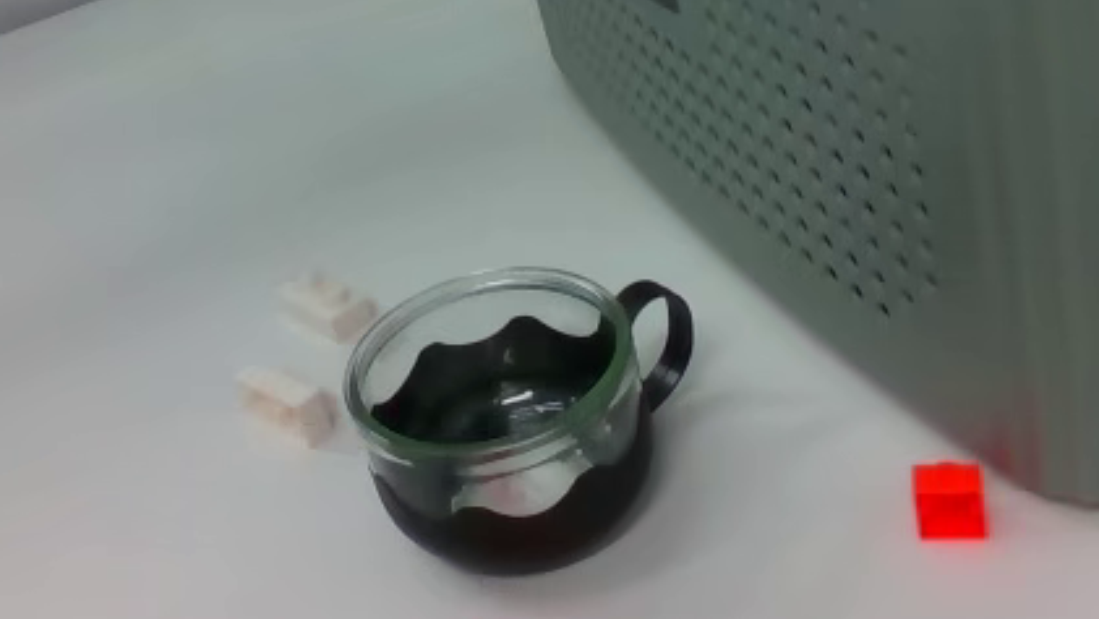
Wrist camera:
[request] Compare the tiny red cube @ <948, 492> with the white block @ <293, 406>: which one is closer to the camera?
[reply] The tiny red cube.
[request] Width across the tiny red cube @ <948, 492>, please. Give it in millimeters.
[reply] Approximately 15 mm.
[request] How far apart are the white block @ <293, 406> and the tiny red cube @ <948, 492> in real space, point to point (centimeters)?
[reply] Approximately 19.9 cm.
